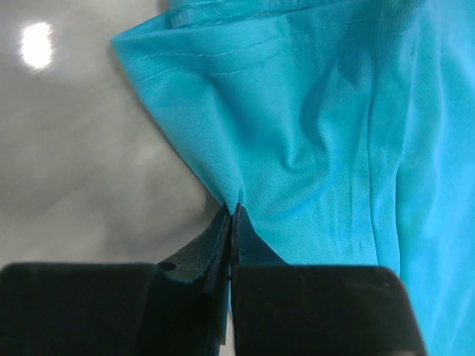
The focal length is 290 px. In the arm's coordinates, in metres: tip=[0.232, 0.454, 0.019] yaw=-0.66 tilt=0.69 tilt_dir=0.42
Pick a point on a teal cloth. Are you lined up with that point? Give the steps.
Teal cloth: at (320, 114)
Going straight down, the gripper lands at: (232, 212)
Gap right in the picture ≈ 0.047 m
Gap up in the picture ≈ 0.048 m
Picture right, in the arm's axes = (cos(yaw), sin(yaw)) = (cos(-0.66), sin(-0.66)) = (0.790, -0.613)
Picture up, in the arm's axes = (-sin(yaw), cos(yaw)) = (0.613, 0.790)
Move = gap right * picture right + gap up * picture up = 0.047 * (0.790, -0.613) + 0.048 * (0.613, 0.790) = (0.067, 0.009) m
Goal = tip + move = (0.232, 0.454) + (0.067, 0.009) = (0.299, 0.463) m
Distance to move = sqrt(0.067^2 + 0.009^2) = 0.068 m
Lined up (within 0.02 m)? 0.068 >= 0.02, so no
